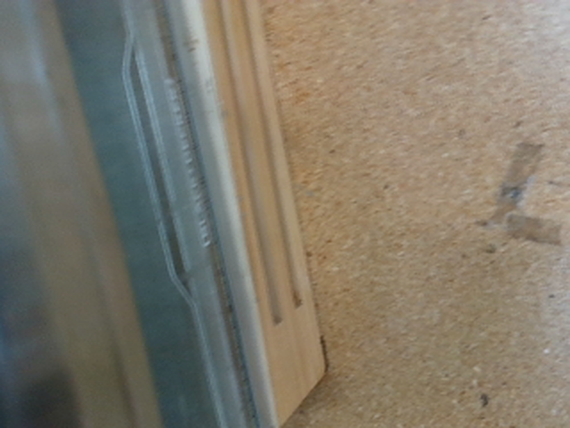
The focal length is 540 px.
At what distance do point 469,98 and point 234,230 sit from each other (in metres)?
0.126

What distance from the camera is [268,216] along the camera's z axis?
267 millimetres

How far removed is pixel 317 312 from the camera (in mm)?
304

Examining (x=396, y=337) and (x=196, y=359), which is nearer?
(x=196, y=359)

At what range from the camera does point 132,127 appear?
0.731ft

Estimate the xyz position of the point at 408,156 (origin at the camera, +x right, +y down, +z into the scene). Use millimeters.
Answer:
(57, -28, 272)

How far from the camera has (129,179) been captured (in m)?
0.223

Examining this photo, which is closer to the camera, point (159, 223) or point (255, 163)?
point (159, 223)

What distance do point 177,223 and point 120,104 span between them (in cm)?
5.4

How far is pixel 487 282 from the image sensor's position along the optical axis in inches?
10.46

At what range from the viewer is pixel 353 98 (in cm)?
27.9

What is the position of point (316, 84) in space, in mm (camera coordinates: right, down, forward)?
(12, -67, 285)

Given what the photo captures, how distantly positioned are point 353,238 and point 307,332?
56 mm

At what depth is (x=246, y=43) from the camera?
0.269 meters

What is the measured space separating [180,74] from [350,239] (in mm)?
123

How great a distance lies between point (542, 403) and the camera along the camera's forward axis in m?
0.264

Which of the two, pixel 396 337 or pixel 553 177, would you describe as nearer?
pixel 553 177

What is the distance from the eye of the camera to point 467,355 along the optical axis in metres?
0.275

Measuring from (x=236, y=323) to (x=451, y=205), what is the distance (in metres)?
0.118

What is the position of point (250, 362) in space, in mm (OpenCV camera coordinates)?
(-19, 65, 238)

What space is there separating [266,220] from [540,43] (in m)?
0.147
